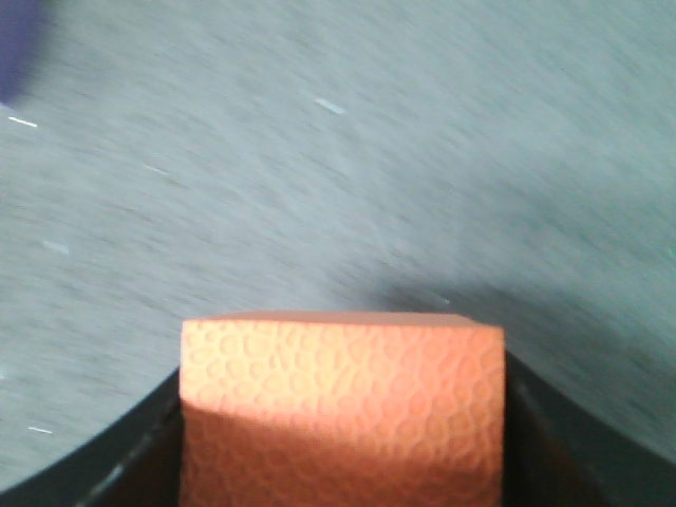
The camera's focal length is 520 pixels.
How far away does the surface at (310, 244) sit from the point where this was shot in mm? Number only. 227
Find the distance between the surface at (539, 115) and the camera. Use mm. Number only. 222
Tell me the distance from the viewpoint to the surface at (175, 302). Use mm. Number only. 233
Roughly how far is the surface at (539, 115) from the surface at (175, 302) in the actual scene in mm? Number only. 177
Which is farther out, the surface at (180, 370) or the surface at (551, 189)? surface at (551, 189)
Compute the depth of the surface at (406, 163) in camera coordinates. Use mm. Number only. 228
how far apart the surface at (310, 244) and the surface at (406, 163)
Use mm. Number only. 55
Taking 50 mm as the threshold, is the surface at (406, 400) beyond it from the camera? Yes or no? Yes.
